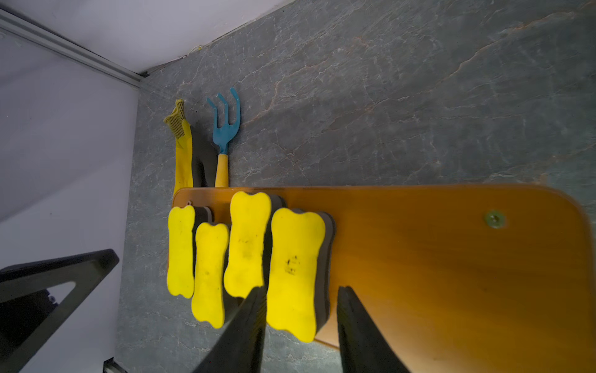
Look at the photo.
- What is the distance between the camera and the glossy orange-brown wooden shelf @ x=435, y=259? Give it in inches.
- Approximately 4.4 in.
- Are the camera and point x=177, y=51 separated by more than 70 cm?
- no
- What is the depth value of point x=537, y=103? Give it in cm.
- Close to 20.5 cm.
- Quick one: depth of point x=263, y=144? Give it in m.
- Looks like 0.361 m.
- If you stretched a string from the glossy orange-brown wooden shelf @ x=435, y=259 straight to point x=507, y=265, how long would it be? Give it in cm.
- Estimated: 2.9 cm.
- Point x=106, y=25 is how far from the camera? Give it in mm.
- I'd say 453 mm.
